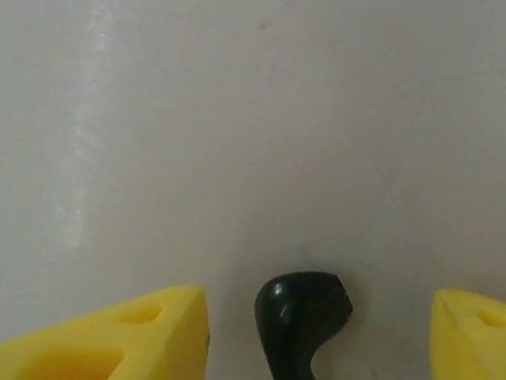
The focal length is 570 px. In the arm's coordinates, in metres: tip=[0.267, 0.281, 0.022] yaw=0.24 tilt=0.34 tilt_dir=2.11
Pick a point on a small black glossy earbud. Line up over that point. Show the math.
Small black glossy earbud: pixel (302, 305)
Going straight down, the gripper lands at: (318, 312)
Gap right in the image ≈ -0.003 m
Gap up in the image ≈ 0.002 m
Image right, in the arm's axes = (cos(yaw), sin(yaw)) = (cos(0.24), sin(0.24)) = (0.971, 0.238)
Image up, in the arm's axes = (-sin(yaw), cos(yaw)) = (-0.238, 0.971)
Move = gap right × image right + gap up × image up = -0.003 × (0.971, 0.238) + 0.002 × (-0.238, 0.971) = (-0.003, 0.001) m
Target = tip + move = (0.267, 0.281) + (-0.003, 0.001) = (0.264, 0.282) m
Distance to move = √((-0.003)² + 0.001²) = 0.003 m
Already lined up (within 0.02 m)? 0.003 < 0.02, so yes
